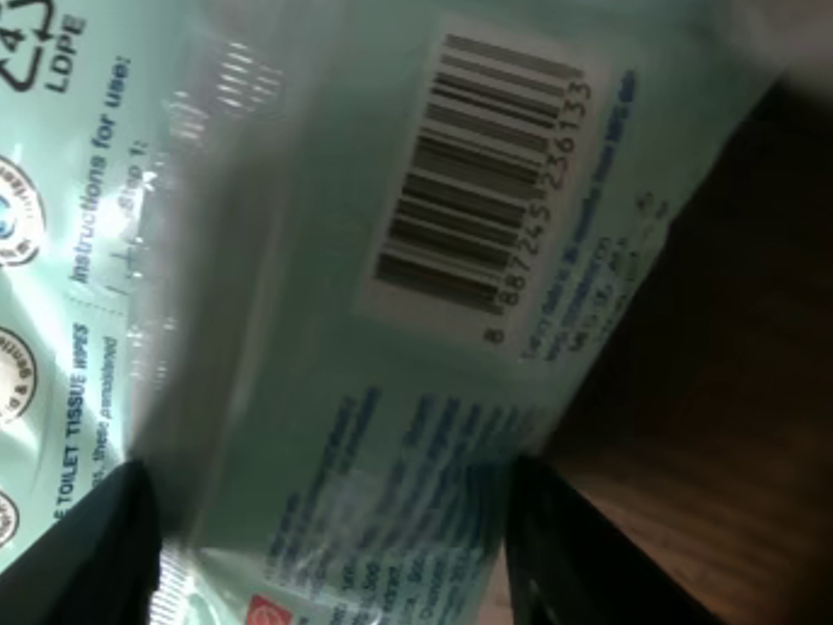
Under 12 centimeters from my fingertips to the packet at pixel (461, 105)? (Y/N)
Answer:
Y.
